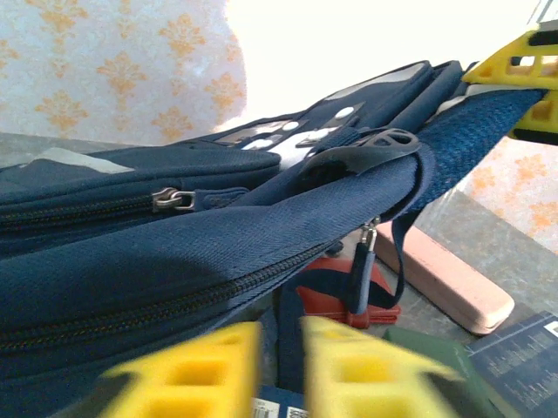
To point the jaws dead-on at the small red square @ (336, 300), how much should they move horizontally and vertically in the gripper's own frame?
The sideways and vertical offset from the gripper's axis to the small red square @ (336, 300) is 2.1 in right and 5.5 in down.
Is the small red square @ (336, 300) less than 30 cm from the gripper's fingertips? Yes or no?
Yes
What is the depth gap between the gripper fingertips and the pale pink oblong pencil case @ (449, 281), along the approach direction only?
8.7 in.
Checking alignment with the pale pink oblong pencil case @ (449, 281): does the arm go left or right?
Looks like right.
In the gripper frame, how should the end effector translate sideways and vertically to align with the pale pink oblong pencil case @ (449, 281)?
The gripper should go 7.0 in right and 5.9 in down.
